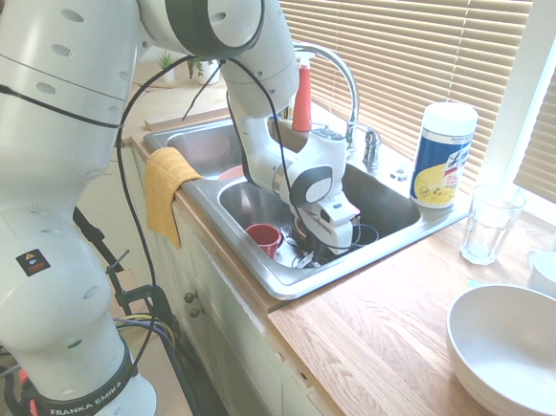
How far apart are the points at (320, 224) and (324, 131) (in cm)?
21.5
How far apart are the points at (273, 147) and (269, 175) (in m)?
0.06
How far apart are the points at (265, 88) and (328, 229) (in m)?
0.39
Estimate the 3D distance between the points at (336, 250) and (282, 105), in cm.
37.0
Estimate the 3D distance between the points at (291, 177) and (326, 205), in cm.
13.6
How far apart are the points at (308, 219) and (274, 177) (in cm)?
20.4
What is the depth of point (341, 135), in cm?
73.6
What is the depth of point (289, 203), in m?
0.72
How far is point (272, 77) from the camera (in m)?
0.50
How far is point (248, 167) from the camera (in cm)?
74.9
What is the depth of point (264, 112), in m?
0.55
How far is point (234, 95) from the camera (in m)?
0.55
